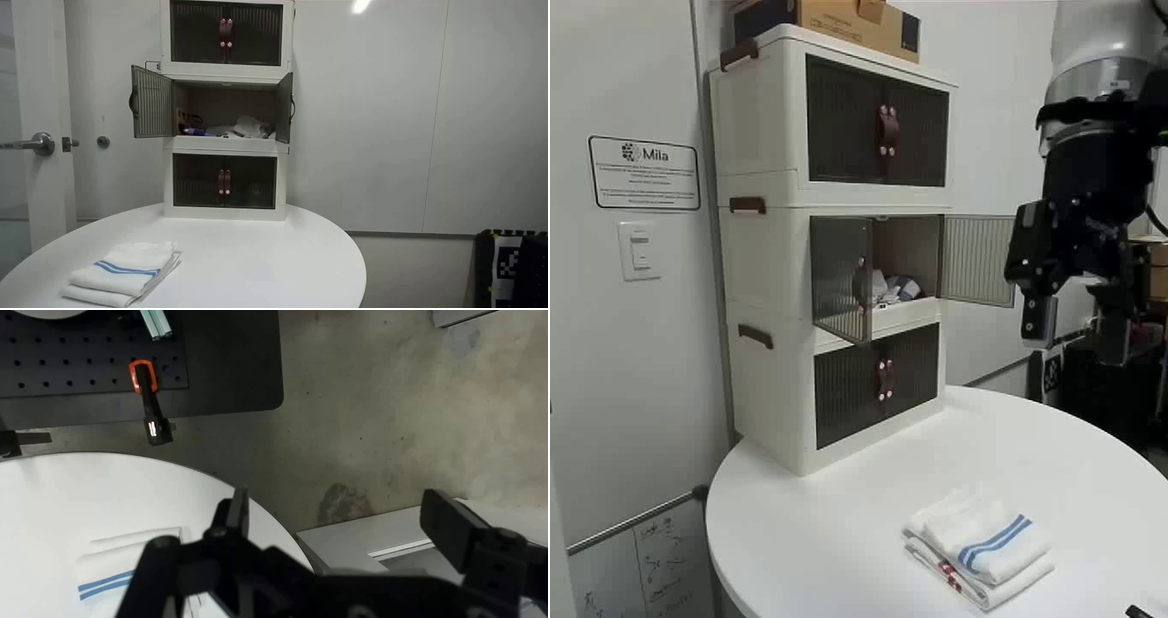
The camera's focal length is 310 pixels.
**between the spot at pixel (260, 498) and the clamp @ (150, 402) which is further from camera**
The spot at pixel (260, 498)

**Find the distance between the spot at pixel (142, 526) and the camera. [centimetres] No need to be exact. Write numbers in words.**
Fifty-four centimetres

**Depth estimate for the spot at pixel (447, 475), please. [centimetres] No need to be exact. Write numbers in words.**
One hundred fifty-six centimetres

**Work out how far the spot at pixel (355, 350) is from the camera's viewpoint. [centimetres] No need to be exact. Write numbers in words.**
One hundred thirty-five centimetres

**What's the 3D distance the clamp @ (150, 402) to the spot at pixel (340, 440), in centimetres? No need to be exact. Write numbers in words.**
One hundred five centimetres

**Please give distance of the spot at pixel (447, 475) from the spot at pixel (260, 498). [centimetres] No need to be exact. Write numbers in words.**
Ninety-five centimetres

**Tell me the distance from the camera to the spot at pixel (350, 442). [centimetres] No need to be exact. Write numbers in words.**
One hundred forty-one centimetres

**The spot at pixel (446, 431) — depth, in centimetres? No need to be exact. Write numbers in words.**
One hundred fifty-two centimetres

